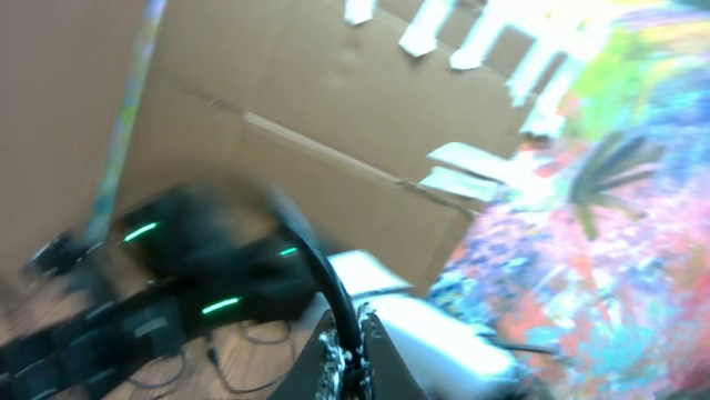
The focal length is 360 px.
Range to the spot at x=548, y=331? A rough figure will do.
107 centimeters
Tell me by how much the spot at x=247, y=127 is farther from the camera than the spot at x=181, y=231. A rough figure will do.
52 centimeters
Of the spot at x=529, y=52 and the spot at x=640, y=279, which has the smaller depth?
the spot at x=529, y=52
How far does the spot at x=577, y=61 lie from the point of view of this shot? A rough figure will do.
79 centimeters
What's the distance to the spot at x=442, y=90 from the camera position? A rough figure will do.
79 centimeters
